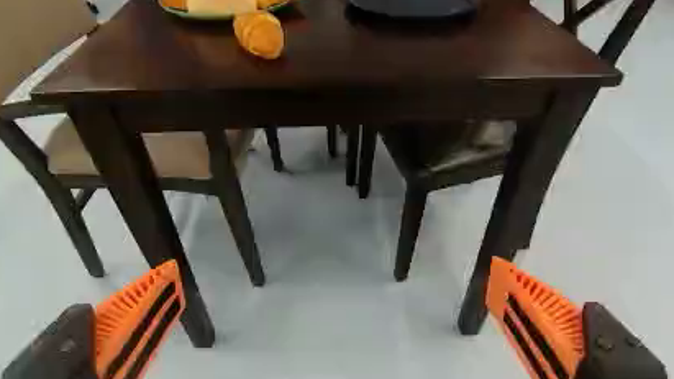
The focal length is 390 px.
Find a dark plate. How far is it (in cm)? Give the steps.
Pixel: (387, 0)
Edge pixels: (348, 1), (476, 1)
Size in the image = 476 − 348 = 128 px
Physical size ≈ 24.5 cm
Depth = focal length × physical size ÷ size in the image = 390 × 24.5 ÷ 128 = 74.6 cm
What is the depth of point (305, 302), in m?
1.110
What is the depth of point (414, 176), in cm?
85.0
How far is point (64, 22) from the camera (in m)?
0.946
